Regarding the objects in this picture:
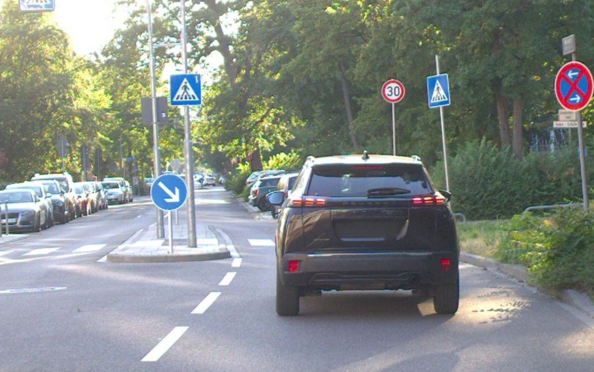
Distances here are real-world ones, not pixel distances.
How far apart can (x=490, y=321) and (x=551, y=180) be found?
32941mm

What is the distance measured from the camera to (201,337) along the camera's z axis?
1674 centimetres

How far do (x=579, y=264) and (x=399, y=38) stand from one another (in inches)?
1545

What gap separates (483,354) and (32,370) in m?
3.46

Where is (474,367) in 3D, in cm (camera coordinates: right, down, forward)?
(128, 130, 1423)

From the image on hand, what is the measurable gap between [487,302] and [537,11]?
3201 centimetres

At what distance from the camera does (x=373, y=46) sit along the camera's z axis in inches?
2679

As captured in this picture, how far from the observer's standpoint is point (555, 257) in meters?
21.5

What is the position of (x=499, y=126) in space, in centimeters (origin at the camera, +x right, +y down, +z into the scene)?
(616, -181, 5973)

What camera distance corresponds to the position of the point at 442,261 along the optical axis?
709 inches

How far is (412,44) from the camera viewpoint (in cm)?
5822

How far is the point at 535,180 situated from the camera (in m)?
50.6

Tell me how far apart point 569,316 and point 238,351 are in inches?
162

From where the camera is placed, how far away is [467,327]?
17528mm

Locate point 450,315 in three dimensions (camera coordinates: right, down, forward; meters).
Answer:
(1.46, 1.22, 18.68)

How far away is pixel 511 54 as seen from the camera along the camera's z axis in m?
51.4

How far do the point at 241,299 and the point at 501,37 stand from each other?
3271 centimetres

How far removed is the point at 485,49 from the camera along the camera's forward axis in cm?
5246
